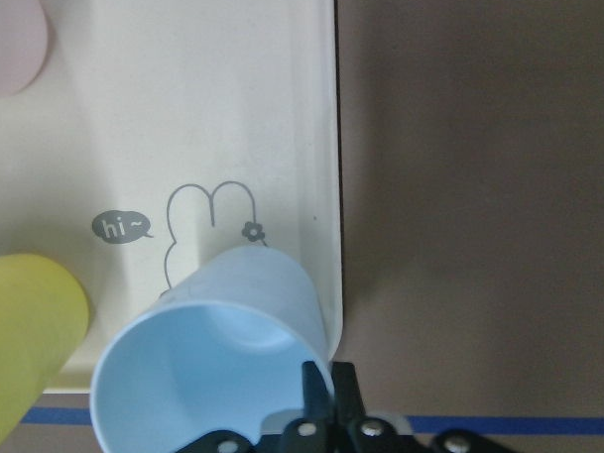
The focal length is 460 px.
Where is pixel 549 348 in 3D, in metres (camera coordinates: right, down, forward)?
(0.119, 0.059, 0.222)

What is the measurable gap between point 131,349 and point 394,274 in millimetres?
121

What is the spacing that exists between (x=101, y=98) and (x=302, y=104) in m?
0.091

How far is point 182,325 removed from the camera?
188 mm

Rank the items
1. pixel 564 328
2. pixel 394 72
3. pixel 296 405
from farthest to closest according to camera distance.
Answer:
pixel 564 328, pixel 394 72, pixel 296 405

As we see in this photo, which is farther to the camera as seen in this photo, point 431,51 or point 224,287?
point 431,51

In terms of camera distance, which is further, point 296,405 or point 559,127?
point 559,127

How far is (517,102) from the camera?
0.652ft

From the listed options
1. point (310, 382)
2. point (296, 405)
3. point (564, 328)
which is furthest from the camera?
point (564, 328)

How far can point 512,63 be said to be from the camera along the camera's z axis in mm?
195

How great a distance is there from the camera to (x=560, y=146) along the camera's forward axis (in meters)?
0.202

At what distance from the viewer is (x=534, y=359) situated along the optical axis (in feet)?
0.733

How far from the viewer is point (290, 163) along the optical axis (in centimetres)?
20.7

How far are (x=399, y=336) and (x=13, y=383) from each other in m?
0.161

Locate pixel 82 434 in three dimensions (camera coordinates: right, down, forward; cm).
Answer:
(-11.8, 11.2, 24.6)

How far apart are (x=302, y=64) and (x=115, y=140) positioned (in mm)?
91

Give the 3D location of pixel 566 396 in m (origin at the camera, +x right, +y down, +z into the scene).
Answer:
(0.130, 0.084, 0.227)

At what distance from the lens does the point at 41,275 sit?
20.1 centimetres

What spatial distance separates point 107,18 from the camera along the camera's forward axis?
19.8 centimetres

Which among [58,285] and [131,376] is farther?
[58,285]

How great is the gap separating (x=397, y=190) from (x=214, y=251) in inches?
3.53

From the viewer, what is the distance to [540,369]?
0.224 meters

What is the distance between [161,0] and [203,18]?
0.064ft
